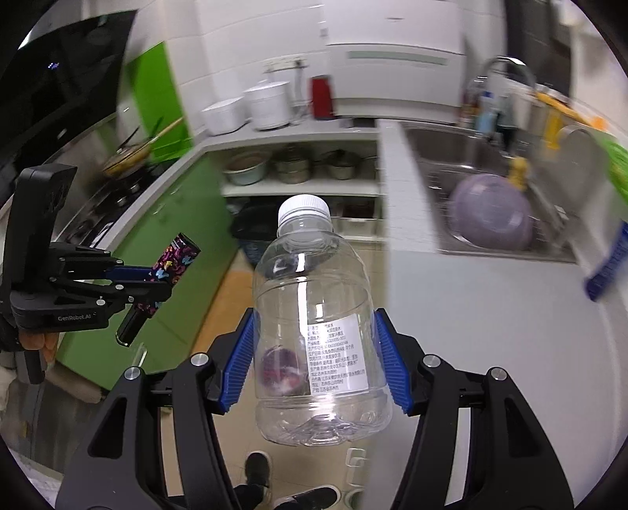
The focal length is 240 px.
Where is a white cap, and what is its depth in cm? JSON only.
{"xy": [299, 204], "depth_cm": 13.2}
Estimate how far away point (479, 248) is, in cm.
36.0
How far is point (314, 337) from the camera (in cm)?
8.7
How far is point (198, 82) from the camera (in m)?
1.003
